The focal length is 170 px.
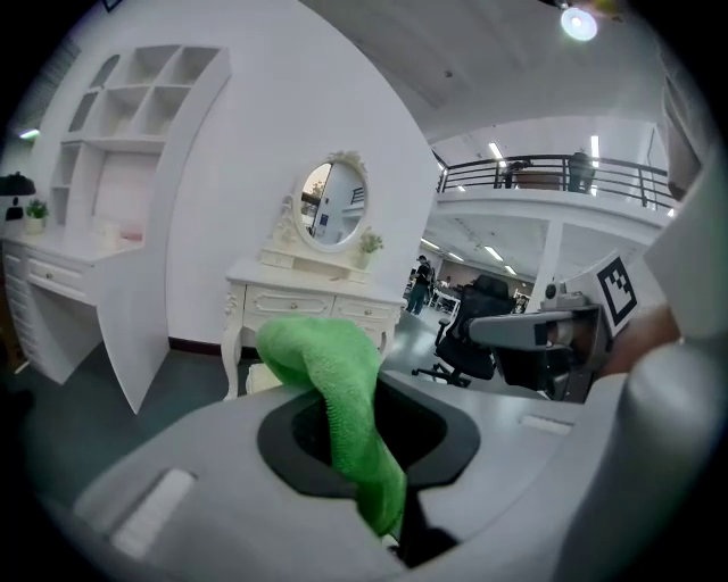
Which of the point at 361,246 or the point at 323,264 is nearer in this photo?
the point at 323,264

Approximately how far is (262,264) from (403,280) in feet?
4.27

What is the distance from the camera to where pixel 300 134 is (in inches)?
34.12

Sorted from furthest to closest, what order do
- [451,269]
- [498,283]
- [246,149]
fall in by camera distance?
[451,269] → [498,283] → [246,149]

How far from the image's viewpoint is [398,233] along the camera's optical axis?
152.4cm

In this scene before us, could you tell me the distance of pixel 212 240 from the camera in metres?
0.84

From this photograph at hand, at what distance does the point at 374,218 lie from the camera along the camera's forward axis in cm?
134.3

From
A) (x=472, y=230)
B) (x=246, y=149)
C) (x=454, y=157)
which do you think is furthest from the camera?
(x=472, y=230)

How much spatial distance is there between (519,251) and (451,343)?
5637mm

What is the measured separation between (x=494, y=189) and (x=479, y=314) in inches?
111.51

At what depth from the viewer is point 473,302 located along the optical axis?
1.68m

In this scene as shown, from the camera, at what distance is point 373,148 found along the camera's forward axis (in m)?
1.14

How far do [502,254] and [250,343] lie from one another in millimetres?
7137

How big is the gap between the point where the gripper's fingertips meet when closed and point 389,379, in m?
0.02

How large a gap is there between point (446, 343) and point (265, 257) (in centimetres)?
168.7

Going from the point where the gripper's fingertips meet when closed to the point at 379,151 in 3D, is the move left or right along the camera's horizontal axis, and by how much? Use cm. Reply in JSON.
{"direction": "right", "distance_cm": 10.2}

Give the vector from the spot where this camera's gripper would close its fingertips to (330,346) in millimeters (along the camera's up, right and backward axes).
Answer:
(24, -26, 26)

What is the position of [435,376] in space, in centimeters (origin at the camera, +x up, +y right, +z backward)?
(-91.0, 71.7, -159.3)

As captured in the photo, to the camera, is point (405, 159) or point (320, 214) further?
point (405, 159)

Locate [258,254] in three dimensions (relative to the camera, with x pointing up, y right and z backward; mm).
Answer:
(230, -698, -1005)

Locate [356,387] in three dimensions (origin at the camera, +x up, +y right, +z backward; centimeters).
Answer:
(-4.7, -0.4, -7.5)

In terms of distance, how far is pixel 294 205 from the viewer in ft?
3.23

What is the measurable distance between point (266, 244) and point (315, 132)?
0.84 metres

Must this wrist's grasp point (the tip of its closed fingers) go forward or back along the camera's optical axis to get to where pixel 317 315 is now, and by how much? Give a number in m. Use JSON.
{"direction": "forward", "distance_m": 0.754}

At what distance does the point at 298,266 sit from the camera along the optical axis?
1039 millimetres

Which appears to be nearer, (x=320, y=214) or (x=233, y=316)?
(x=233, y=316)

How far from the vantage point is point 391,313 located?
44.49 inches
